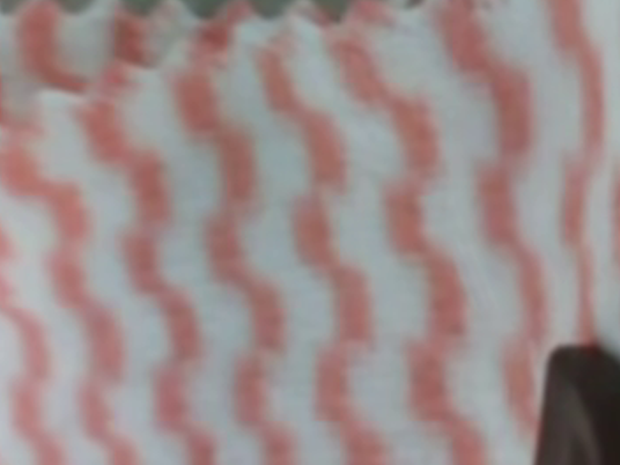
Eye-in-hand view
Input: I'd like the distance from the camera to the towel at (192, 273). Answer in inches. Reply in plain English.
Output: The towel at (192, 273) appears at a camera distance of 6.1 inches.
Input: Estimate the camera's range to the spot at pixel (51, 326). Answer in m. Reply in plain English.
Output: The z-distance from the camera to the spot at pixel (51, 326) is 0.164 meters.
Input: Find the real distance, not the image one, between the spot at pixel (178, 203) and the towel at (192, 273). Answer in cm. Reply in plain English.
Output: From the spot at pixel (178, 203) to the towel at (192, 273) it is 1.1 centimeters.
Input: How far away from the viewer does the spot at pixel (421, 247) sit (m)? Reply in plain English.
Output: The distance between the lens and the spot at pixel (421, 247) is 0.144 meters.
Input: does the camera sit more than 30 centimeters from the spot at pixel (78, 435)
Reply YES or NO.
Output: NO
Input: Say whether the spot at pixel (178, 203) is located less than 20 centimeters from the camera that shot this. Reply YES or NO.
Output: YES
